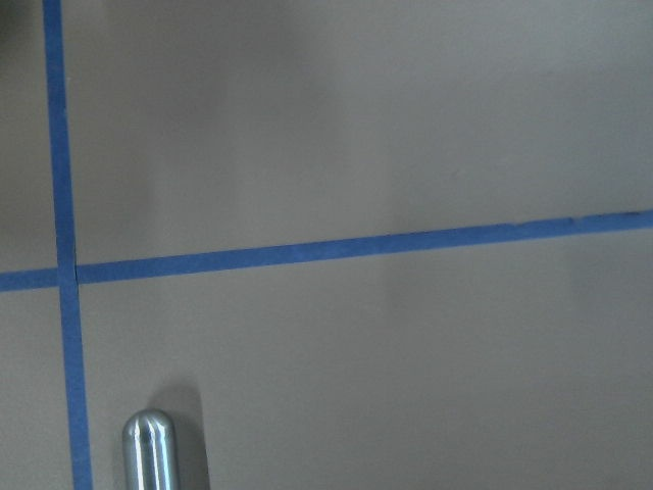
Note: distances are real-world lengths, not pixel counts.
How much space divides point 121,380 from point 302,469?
0.103 metres

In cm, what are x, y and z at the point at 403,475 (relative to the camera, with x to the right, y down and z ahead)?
(3.9, 11.6, 24.3)

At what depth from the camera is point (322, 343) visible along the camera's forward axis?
24.6 cm

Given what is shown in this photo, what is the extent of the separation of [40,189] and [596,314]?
0.980 ft

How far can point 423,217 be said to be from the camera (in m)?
0.250

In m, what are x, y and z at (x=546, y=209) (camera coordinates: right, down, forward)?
(0.116, -0.020, 0.251)

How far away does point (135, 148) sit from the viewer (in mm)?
250

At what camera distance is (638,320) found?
0.248 m

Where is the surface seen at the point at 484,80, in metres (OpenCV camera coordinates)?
(0.084, -0.090, 0.254)

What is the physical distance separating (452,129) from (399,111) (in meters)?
0.030

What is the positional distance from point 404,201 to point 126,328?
0.159 meters

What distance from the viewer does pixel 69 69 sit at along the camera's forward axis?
252 millimetres

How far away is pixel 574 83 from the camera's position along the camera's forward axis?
254 millimetres

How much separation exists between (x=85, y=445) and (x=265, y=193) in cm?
15.9

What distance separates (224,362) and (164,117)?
0.435 feet

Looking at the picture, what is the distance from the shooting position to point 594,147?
25.2 centimetres

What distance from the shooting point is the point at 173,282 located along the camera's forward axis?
24.7cm

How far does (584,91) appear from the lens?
9.99 inches
